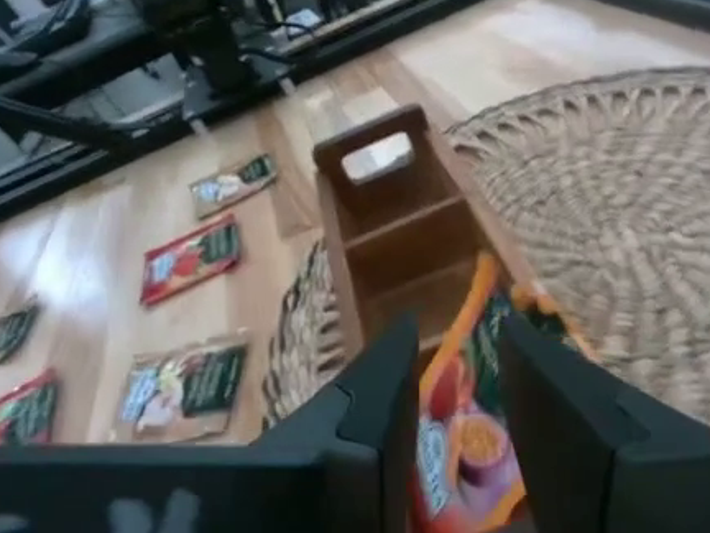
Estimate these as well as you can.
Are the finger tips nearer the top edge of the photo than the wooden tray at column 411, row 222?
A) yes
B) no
B
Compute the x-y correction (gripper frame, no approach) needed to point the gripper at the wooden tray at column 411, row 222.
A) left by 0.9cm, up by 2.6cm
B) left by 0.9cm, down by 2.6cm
B
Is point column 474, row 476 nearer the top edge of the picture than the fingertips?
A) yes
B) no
B
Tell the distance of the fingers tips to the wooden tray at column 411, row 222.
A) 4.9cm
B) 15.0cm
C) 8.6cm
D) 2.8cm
B
